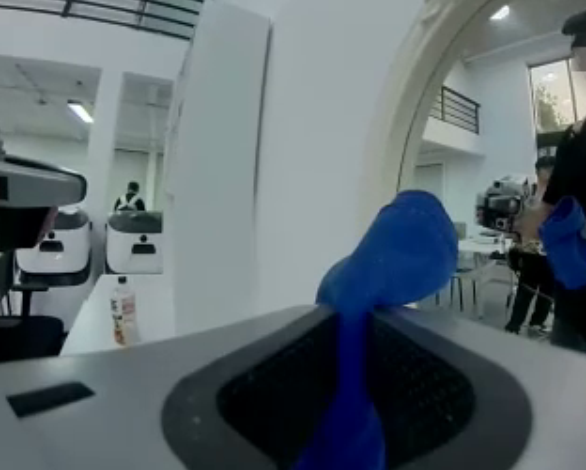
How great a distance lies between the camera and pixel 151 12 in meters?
2.578

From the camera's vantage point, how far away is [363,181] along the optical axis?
38.8 centimetres

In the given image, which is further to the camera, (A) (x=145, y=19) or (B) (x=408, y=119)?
(A) (x=145, y=19)

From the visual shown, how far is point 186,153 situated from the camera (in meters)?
0.825

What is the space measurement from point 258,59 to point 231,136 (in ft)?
0.964

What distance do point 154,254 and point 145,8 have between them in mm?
2798

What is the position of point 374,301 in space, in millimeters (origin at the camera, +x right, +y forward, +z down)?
(31, 111, 27)

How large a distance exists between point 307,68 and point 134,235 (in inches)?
75.65

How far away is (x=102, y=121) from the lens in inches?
97.70

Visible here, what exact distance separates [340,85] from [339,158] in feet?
0.491

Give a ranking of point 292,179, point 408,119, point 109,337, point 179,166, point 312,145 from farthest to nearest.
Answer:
point 109,337
point 179,166
point 292,179
point 312,145
point 408,119

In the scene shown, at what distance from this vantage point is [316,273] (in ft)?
2.013

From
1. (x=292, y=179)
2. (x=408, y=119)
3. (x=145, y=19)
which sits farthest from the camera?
(x=145, y=19)

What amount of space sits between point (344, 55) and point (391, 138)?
0.899 ft

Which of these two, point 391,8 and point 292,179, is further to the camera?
point 292,179

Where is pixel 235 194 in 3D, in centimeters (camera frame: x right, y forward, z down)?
(-18.4, 90.9, -12.5)

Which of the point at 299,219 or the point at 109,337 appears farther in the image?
the point at 109,337

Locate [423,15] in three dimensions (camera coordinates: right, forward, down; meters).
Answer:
(0.153, 0.254, -0.265)

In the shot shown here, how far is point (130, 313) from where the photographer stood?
3.090 feet

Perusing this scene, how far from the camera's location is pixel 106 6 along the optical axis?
2.309 metres

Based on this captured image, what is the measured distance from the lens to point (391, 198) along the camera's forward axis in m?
0.367

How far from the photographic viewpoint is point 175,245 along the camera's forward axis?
2.793 ft

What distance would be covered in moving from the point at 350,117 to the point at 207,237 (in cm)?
59.5
